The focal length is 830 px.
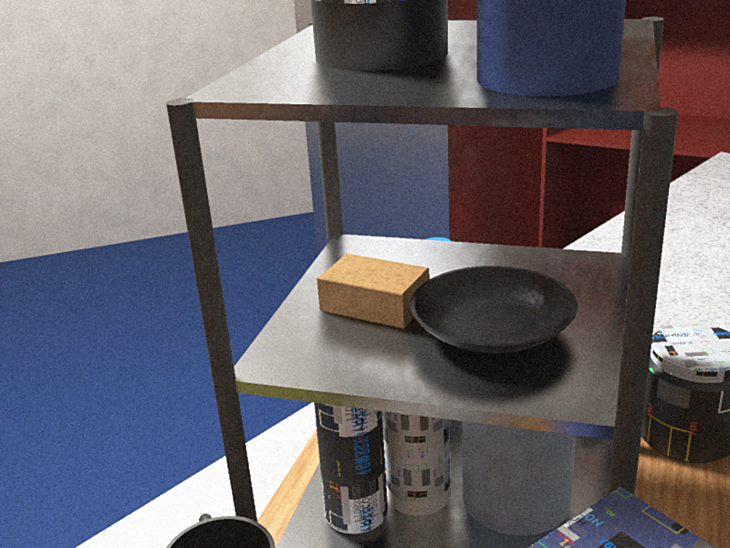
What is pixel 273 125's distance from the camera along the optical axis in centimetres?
281.3

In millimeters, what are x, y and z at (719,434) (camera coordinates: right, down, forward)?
(311, 140, 728)

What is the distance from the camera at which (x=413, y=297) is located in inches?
23.52

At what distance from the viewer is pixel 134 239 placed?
284.6 cm

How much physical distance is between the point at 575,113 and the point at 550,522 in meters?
0.384

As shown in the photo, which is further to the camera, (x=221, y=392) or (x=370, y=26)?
(x=221, y=392)

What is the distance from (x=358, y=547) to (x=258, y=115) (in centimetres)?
37.5

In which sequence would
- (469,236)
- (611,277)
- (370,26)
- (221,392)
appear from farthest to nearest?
1. (469,236)
2. (611,277)
3. (221,392)
4. (370,26)

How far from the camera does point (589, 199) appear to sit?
193.8 centimetres

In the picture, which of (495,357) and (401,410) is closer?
(401,410)

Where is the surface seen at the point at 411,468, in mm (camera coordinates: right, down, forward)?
(37, 158, 675)

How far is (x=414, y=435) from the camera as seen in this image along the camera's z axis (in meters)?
0.659

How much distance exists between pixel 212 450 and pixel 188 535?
1.255 metres

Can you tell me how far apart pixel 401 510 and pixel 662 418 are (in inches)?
9.74

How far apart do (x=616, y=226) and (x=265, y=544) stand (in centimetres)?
82.2

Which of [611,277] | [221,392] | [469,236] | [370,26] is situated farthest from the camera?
[469,236]

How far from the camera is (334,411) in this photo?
0.624 meters

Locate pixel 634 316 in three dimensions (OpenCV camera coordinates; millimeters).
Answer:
(144, 23, 445)

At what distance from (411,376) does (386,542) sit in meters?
0.196

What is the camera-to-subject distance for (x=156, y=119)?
2.696 meters

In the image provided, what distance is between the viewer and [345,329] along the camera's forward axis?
1.990 feet

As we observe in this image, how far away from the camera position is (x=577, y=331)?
58.5 centimetres
